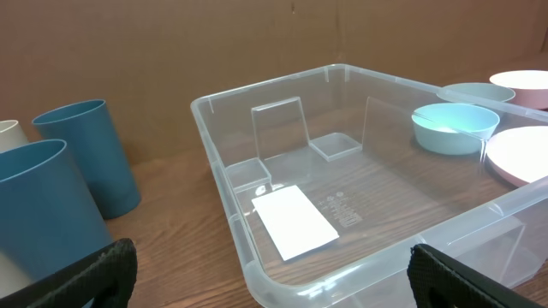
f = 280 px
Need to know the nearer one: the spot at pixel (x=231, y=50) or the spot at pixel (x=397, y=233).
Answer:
The spot at pixel (x=397, y=233).
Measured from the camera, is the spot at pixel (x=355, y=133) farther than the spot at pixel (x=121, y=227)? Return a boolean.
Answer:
True
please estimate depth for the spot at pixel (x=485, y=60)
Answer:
773 mm.
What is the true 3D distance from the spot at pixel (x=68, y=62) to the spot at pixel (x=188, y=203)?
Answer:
324 mm.
